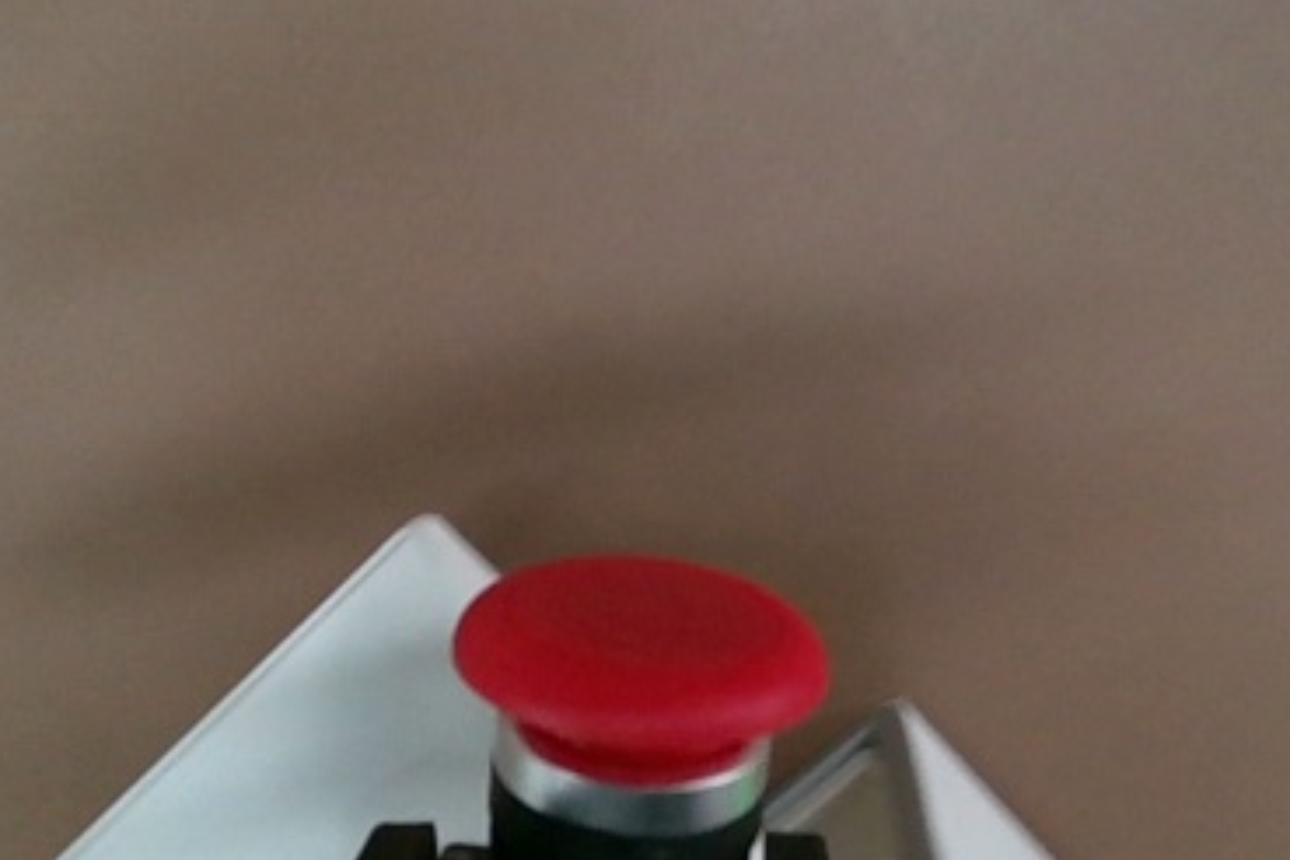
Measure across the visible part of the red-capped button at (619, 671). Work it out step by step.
Physical size ≈ 3.7 cm
Edge pixels: (459, 671), (826, 671)
Size in pixels = 826 − 459 = 367 px
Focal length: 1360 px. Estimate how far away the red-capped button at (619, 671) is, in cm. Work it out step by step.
Distance from the camera = focal length × physical size / size in pixels = 1360 × 3.7 / 367 = 13.7 cm
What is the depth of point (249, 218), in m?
0.431
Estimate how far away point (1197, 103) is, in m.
0.408
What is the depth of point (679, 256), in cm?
42.7
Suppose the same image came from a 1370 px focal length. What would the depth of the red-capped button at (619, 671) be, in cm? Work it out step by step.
Distance from the camera = focal length × physical size / size in pixels = 1370 × 3.7 / 367 = 13.8 cm
